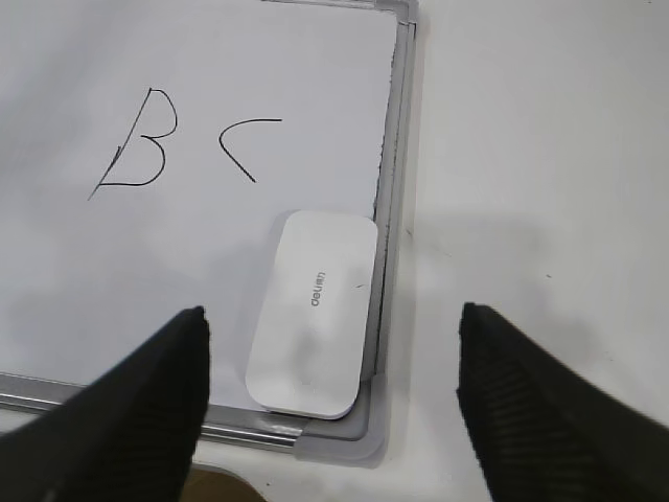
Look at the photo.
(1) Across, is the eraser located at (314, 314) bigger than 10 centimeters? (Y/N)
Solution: N
